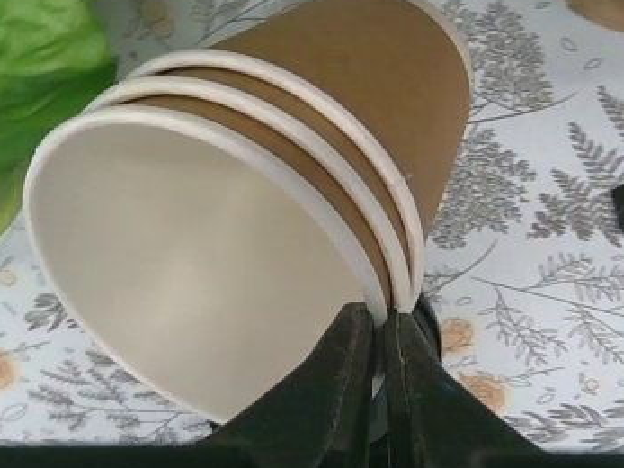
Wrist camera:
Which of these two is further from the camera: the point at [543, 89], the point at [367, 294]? point at [543, 89]
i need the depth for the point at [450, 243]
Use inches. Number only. 12.2
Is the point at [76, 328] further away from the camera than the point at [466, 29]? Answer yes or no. yes
